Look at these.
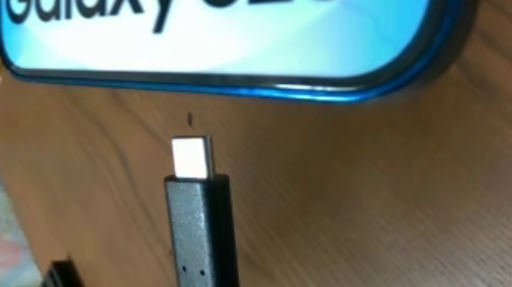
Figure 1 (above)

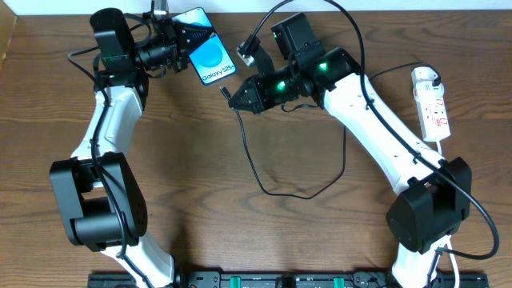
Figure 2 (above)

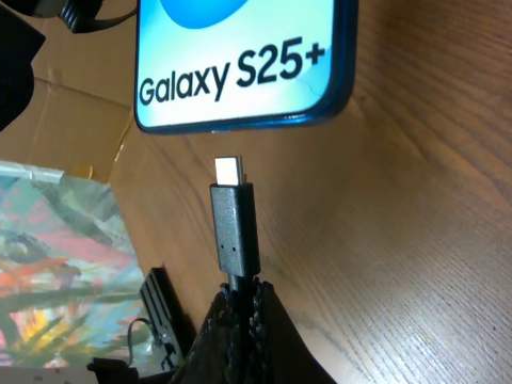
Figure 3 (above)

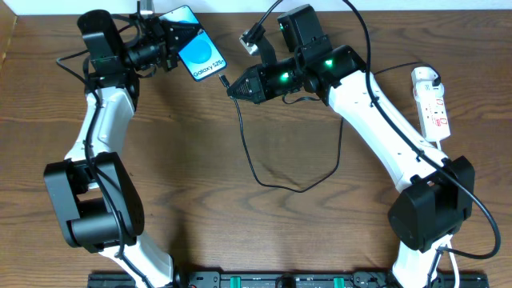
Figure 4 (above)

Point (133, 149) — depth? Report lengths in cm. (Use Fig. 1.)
50.2
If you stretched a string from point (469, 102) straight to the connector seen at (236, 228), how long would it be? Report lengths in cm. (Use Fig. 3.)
28.3
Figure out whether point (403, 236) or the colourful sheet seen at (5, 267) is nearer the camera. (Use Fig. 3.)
point (403, 236)
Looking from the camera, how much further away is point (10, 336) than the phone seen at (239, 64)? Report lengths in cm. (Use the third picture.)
93.4
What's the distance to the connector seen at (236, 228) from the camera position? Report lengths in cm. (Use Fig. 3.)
8.7
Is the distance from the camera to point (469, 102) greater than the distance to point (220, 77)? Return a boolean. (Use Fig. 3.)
true
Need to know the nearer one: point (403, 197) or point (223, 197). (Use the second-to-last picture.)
point (223, 197)
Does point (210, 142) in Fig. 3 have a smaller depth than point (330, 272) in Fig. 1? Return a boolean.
false
